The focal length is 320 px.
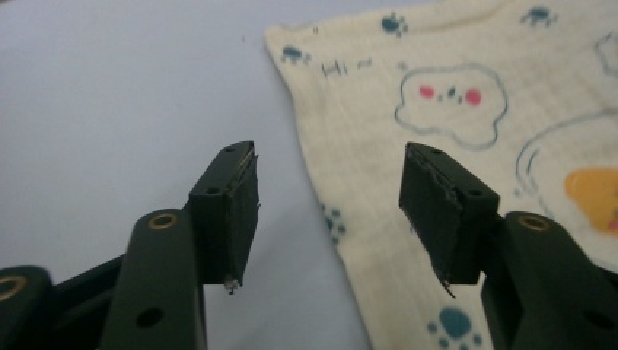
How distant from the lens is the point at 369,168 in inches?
5.82

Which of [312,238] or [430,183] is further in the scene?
[312,238]

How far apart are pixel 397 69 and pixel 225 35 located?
10.6cm

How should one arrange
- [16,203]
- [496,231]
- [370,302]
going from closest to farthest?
[496,231]
[370,302]
[16,203]

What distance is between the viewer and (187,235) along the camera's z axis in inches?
2.68

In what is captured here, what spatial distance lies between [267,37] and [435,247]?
160 mm

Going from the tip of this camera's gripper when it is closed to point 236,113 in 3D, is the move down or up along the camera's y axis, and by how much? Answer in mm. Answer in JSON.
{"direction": "up", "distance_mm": 34}

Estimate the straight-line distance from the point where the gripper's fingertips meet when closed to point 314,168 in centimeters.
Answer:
3.8

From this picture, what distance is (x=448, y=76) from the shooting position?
0.173 metres

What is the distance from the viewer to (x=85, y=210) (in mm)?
140

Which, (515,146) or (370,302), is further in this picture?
(515,146)

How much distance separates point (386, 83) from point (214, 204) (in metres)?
0.129

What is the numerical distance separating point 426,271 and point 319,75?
0.115 meters

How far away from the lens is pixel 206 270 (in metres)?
0.079

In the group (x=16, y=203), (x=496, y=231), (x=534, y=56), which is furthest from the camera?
(x=534, y=56)

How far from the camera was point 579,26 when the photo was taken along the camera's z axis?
187 mm

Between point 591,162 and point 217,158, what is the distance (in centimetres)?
16.7

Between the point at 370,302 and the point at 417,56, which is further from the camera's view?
the point at 417,56

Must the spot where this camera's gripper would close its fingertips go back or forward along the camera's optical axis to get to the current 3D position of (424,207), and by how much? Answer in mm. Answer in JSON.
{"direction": "back", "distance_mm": 20}

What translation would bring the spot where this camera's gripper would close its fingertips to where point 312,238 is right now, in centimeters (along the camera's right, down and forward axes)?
(-0.8, 2.5, 2.1)

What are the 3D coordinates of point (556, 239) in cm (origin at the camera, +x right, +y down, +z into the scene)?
(5.1, 1.3, 6.5)

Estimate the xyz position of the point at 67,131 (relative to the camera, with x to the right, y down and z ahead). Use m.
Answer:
(-0.124, -0.022, 0.161)

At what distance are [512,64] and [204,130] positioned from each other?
0.562 feet

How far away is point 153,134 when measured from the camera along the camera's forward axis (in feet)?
0.523

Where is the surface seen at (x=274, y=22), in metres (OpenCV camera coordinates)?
(-0.022, -0.096, 0.199)

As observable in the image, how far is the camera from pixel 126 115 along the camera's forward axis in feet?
0.542

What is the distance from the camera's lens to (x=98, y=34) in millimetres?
197
